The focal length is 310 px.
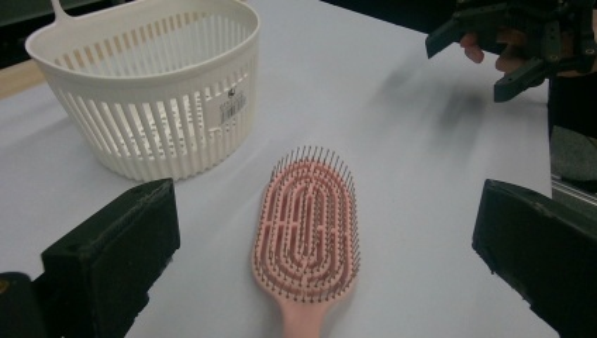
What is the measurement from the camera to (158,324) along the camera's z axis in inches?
7.10

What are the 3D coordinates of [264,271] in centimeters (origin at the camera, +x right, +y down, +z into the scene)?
(-2.1, 6.6, 19.6)

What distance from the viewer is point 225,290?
0.198m

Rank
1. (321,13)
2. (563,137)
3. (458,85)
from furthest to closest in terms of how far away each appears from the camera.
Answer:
(563,137) → (321,13) → (458,85)

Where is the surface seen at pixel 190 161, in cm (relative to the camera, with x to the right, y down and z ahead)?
(-8.4, -0.6, 24.1)

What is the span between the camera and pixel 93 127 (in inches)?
8.08

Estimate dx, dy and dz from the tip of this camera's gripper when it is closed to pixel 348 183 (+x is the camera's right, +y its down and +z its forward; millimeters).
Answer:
(36, 7, 162)

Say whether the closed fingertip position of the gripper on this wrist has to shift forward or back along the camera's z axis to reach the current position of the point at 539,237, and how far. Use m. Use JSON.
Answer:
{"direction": "back", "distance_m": 0.045}

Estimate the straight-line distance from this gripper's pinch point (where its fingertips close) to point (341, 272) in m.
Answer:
0.110

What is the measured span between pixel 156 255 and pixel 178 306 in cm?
13.3

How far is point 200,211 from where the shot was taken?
23.8cm

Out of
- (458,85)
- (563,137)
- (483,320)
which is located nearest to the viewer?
(483,320)

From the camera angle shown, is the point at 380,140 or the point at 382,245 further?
the point at 380,140

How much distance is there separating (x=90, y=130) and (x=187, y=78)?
83 millimetres

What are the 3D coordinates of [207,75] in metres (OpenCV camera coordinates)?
(-0.058, -0.061, 0.198)

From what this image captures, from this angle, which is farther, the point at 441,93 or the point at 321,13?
the point at 321,13

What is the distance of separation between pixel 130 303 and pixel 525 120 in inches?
17.64

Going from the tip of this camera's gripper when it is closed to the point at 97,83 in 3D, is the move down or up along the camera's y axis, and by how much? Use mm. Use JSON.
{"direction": "up", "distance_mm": 55}

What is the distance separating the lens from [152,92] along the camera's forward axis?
18.3cm

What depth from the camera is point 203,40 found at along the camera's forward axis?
30.4 cm

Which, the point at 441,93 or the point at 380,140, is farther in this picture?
the point at 441,93

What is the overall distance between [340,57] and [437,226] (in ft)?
0.954

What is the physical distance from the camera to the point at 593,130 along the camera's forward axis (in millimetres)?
1176

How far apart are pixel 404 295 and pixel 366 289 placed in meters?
0.026

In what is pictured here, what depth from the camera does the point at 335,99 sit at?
36.9 cm

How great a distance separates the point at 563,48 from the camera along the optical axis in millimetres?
263

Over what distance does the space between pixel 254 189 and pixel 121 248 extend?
0.195 m
